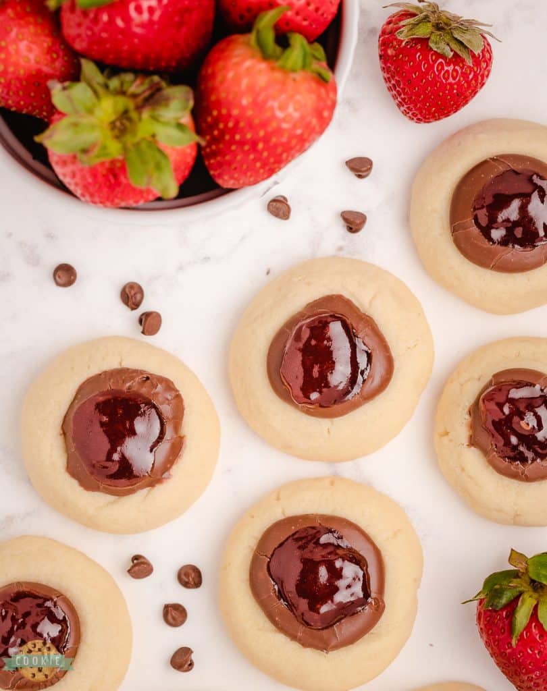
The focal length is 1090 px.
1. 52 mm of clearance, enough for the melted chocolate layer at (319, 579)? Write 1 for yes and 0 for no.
1
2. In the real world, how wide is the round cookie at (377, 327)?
roughly 58 mm
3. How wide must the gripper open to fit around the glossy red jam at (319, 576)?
roughly 25 mm
